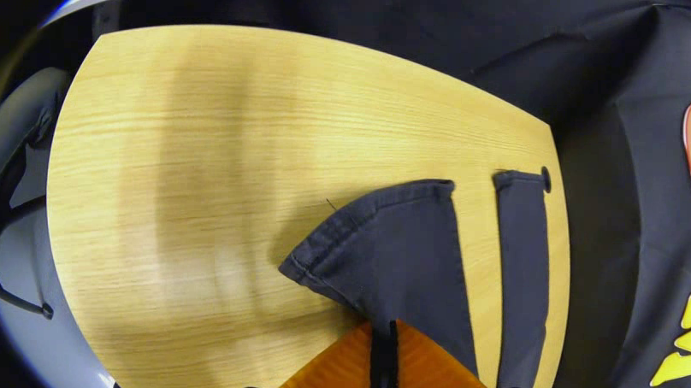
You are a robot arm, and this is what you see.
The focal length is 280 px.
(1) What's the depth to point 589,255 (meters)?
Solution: About 0.419 m.
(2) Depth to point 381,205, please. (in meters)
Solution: About 0.195 m.
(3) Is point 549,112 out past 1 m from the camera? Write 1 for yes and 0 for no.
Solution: 0
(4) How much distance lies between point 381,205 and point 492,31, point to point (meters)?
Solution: About 0.602 m.
